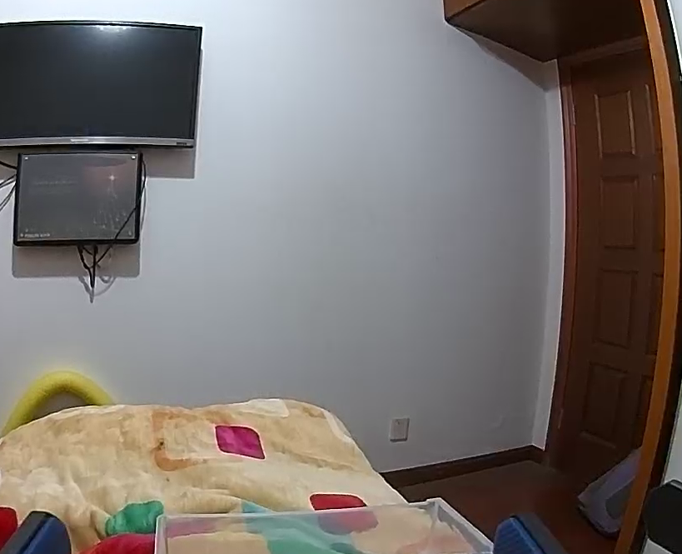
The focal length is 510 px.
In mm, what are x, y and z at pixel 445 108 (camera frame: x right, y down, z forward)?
(442, -716, 2054)

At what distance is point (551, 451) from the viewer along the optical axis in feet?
7.371

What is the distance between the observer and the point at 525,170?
2274 mm

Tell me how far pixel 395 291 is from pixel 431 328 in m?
0.234

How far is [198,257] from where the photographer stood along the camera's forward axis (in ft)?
5.274

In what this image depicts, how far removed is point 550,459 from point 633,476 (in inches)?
29.35

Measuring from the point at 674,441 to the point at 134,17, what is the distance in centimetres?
208.9

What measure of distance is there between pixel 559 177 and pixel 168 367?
195.2 centimetres

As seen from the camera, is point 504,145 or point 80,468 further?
point 504,145

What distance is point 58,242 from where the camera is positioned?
4.423 ft

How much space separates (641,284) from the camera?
187.5cm

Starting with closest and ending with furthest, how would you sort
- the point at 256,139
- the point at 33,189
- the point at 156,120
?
the point at 33,189, the point at 156,120, the point at 256,139

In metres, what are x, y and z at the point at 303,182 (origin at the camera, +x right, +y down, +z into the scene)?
(-0.125, -0.330, 1.771)

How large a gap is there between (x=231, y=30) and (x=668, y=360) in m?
1.701

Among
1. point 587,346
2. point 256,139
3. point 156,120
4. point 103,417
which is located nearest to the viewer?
point 103,417

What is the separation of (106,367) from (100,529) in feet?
3.210

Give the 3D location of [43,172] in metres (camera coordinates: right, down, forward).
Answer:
(-0.854, -0.346, 1.311)

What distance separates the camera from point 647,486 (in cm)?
116.1

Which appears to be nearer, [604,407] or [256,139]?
[256,139]

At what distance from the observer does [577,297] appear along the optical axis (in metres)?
2.206

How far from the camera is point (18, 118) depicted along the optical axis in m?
1.272

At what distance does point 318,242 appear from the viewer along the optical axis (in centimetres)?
180.0

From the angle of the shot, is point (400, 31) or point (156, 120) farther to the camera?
point (400, 31)
